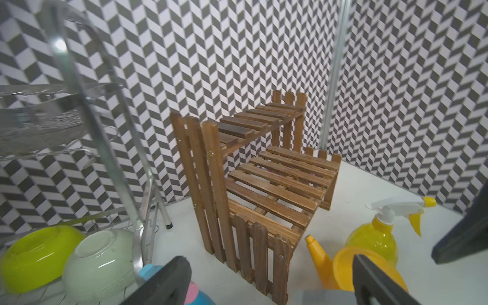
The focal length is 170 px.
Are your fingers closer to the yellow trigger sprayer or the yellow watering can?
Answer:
the yellow watering can
